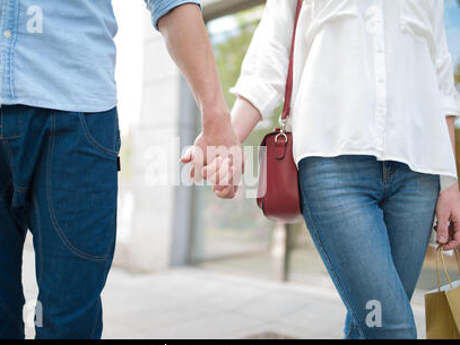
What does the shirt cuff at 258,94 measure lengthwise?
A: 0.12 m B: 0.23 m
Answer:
A
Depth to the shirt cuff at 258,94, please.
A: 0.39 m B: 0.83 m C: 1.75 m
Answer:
C
